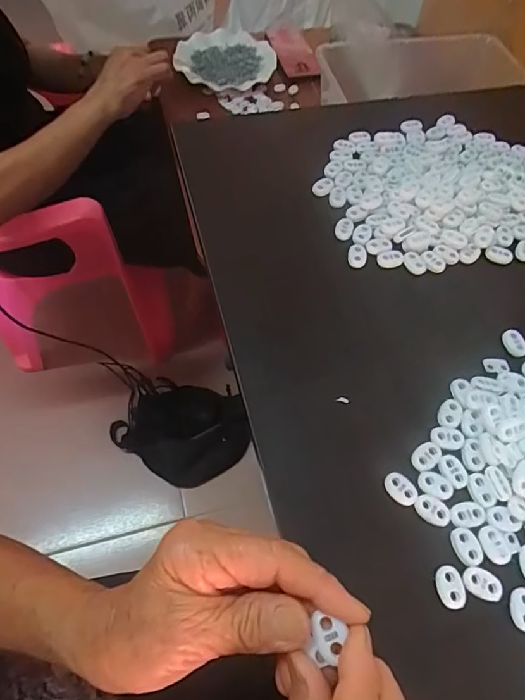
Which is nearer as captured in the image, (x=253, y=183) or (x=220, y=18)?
(x=253, y=183)

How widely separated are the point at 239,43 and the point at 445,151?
26.78 inches

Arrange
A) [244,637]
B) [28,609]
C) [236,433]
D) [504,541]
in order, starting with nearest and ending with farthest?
1. [244,637]
2. [28,609]
3. [504,541]
4. [236,433]

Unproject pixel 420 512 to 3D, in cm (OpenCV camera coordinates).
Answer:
(10.0, 10.3, 30.2)

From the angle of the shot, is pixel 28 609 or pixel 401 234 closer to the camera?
pixel 28 609

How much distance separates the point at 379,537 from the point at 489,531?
9.81 inches

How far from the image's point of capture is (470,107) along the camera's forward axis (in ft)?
1.651

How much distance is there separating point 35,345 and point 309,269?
945 millimetres

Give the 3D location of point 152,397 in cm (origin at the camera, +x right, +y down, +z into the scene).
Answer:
(-25.4, 11.1, 110.1)

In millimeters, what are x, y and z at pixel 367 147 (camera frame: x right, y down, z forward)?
(104, -200, 471)

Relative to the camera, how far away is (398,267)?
40.6cm

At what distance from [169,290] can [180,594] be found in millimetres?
913

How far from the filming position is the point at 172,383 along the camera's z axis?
115.2 cm

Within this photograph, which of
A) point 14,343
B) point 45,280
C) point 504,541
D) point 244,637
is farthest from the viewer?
point 14,343

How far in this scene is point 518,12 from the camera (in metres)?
0.764

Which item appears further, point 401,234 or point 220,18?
point 220,18

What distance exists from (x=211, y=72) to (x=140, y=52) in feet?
0.859

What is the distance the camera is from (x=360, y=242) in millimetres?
409

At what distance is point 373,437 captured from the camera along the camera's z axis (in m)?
0.507

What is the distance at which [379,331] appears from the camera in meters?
0.452

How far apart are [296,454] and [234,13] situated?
1321 millimetres

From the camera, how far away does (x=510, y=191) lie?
1.462 feet

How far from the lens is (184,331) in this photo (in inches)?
46.32
